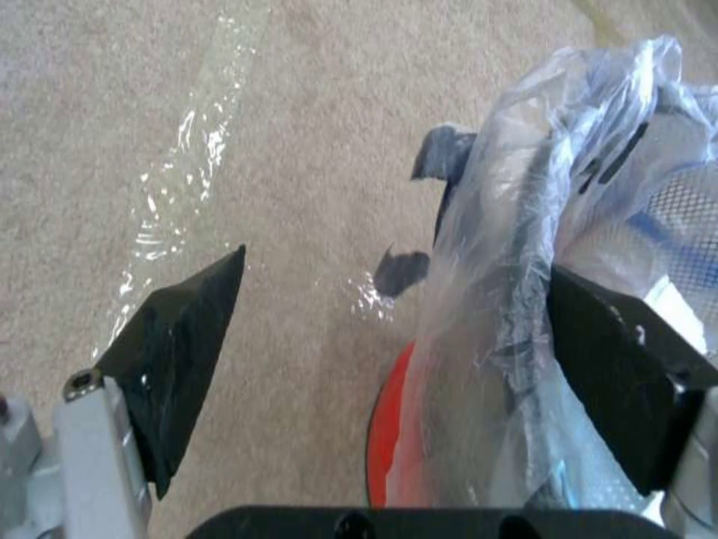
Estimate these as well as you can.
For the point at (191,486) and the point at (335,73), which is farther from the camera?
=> the point at (335,73)
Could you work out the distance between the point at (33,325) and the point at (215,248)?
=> 5 in
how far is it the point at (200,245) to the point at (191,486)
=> 6 in
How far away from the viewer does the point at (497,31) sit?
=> 24 in
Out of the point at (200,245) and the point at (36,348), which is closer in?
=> the point at (36,348)
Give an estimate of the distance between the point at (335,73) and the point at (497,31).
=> 13 in
